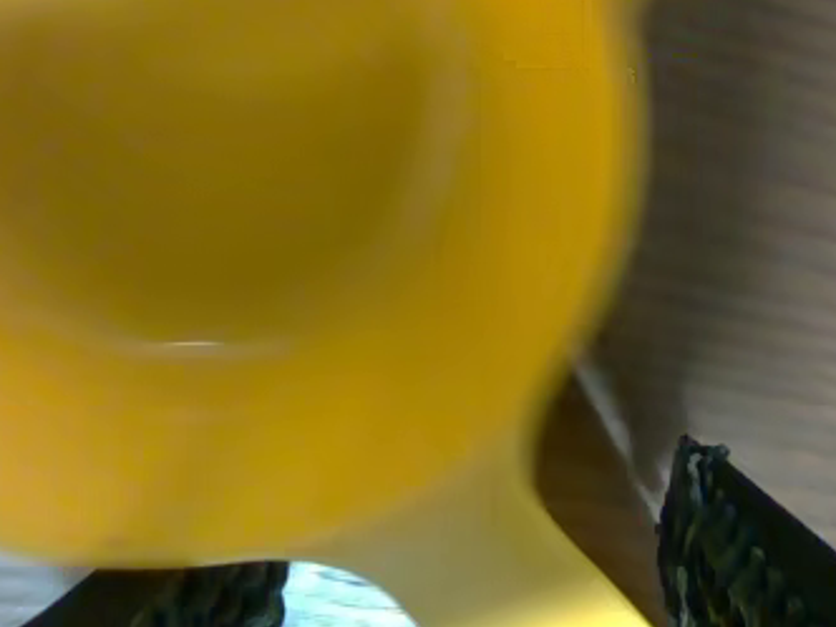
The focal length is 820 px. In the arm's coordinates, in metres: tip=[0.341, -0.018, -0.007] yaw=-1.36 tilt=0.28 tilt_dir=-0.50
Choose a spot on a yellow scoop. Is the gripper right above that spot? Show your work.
Yellow scoop: pixel (149, 96)
Going straight down, the gripper lands at: (455, 477)
Error right in the image: about -0.033 m
Error up in the image: about 0.046 m
Image right, in the arm's axes = (cos(yaw), sin(yaw)) = (cos(-1.36), sin(-1.36)) = (0.209, -0.978)
Image up, in the arm's axes = (-sin(yaw), cos(yaw)) = (0.978, 0.209)
Move = error right * image right + error up * image up = -0.033 * (0.209, -0.978) + 0.046 * (0.978, 0.209) = (0.038, 0.042) m
Target = tip + move = (0.341, -0.018) + (0.038, 0.042) = (0.379, 0.024) m
Length of the move = sqrt(0.038^2 + 0.042^2) = 0.057 m
Lined up (within 0.02 m)? 0.057 >= 0.02, so no
